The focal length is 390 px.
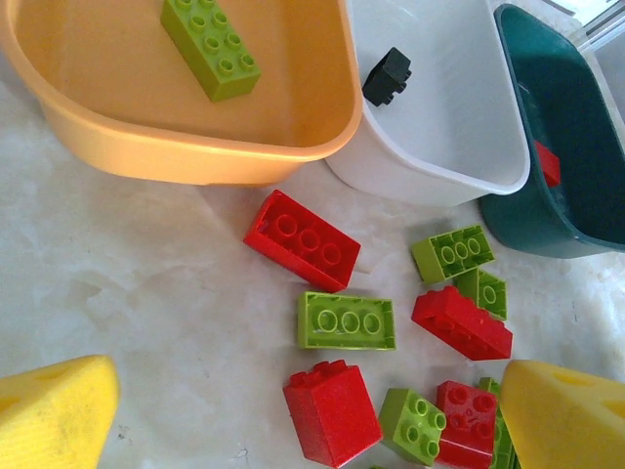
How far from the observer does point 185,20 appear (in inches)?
8.95

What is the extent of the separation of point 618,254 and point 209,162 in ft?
1.65

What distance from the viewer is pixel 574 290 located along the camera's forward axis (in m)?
0.38

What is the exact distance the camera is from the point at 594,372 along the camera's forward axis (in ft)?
1.16

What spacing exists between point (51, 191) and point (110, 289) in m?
0.06

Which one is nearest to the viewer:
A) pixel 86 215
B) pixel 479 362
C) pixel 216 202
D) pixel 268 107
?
pixel 86 215

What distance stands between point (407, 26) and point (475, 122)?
0.414ft

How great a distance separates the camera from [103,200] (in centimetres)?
19.6

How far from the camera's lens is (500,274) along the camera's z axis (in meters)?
0.33

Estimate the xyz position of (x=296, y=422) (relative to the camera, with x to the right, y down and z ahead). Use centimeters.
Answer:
(-0.5, 9.8, 20.3)

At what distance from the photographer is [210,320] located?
0.20 metres

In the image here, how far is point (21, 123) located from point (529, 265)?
398mm

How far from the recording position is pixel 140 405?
0.575ft

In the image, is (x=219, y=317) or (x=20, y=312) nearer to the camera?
(x=20, y=312)

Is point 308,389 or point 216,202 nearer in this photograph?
point 308,389

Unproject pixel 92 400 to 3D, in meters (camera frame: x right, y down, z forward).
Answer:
(-0.048, 0.036, 0.084)

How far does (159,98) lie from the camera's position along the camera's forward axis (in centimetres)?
22.6
